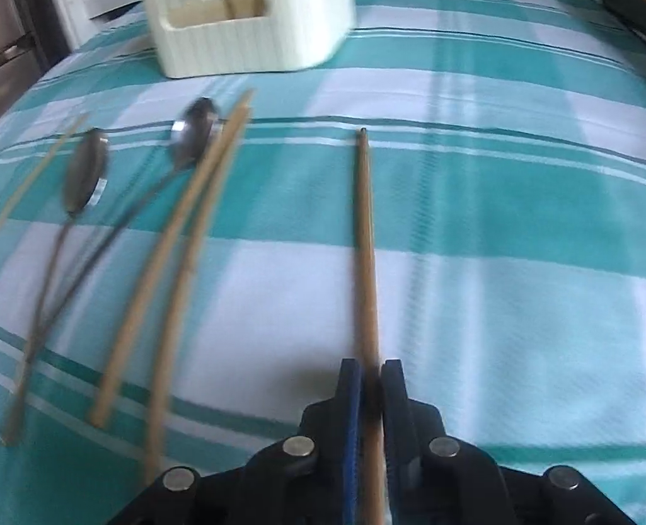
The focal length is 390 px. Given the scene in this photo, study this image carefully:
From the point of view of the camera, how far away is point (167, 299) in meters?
0.159

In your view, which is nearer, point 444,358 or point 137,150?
point 444,358

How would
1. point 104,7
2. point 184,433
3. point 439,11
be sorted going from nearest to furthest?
point 184,433, point 439,11, point 104,7

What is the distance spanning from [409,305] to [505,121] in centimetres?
14.5

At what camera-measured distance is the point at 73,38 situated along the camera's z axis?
65.0 cm

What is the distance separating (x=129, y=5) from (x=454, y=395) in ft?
3.125

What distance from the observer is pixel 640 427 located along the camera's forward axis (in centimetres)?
9.5

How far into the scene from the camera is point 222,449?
11.9cm

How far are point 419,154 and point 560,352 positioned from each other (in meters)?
0.124

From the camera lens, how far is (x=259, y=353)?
0.458 ft

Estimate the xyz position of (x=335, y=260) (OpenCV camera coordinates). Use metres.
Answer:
(0.005, -0.001, 0.161)

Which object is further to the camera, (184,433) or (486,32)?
(486,32)

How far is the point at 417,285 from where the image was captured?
0.148 metres

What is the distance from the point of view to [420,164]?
0.624 feet

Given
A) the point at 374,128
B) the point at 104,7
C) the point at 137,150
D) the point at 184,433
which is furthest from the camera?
the point at 104,7

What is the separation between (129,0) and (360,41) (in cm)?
69.4

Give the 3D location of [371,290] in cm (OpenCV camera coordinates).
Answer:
(1.9, 1.1, 14.9)

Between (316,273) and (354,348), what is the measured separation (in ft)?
0.121

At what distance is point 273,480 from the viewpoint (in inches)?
2.49

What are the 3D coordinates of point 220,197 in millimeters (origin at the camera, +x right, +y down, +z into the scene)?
(-54, -33, 195)

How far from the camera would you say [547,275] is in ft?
0.462

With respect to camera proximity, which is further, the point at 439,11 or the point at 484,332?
the point at 439,11

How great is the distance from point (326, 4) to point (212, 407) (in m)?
0.281
